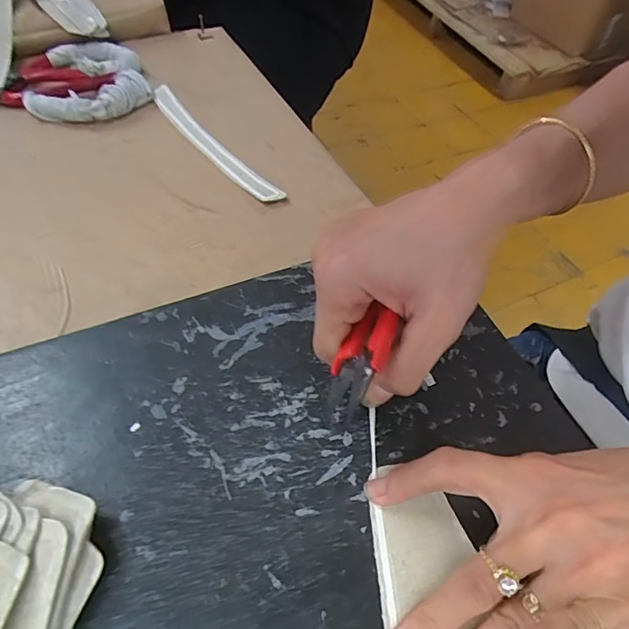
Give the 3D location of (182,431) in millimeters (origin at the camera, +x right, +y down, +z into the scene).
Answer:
(-66, 59, 243)

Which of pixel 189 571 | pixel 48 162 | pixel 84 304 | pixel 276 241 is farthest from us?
pixel 48 162

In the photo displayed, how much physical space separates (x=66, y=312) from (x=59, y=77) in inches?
10.65

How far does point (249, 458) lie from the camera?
0.773ft

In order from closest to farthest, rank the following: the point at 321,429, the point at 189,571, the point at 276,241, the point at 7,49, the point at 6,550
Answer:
the point at 6,550 → the point at 189,571 → the point at 321,429 → the point at 276,241 → the point at 7,49

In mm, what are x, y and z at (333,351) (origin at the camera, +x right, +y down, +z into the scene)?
(9, 18, 222)

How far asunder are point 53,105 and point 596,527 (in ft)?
1.566

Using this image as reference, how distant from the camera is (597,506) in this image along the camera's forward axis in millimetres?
176

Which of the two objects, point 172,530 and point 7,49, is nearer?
point 172,530

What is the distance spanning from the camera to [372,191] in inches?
67.67

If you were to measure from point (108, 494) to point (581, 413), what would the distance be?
11.25 inches

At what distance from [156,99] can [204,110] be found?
0.045 meters

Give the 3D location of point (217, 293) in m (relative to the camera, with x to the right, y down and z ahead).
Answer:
(-0.058, -0.012, 0.298)

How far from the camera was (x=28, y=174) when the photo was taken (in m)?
0.391

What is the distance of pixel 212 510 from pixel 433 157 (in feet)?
5.791

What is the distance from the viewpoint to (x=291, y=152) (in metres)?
0.416

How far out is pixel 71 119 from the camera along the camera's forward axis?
42.8 cm

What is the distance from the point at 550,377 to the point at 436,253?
19.0cm

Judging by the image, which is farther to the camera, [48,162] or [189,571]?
[48,162]

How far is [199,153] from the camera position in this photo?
0.407 metres

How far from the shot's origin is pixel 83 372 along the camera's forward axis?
259mm

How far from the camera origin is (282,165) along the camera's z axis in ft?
1.335

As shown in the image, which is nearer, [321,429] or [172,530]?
[172,530]
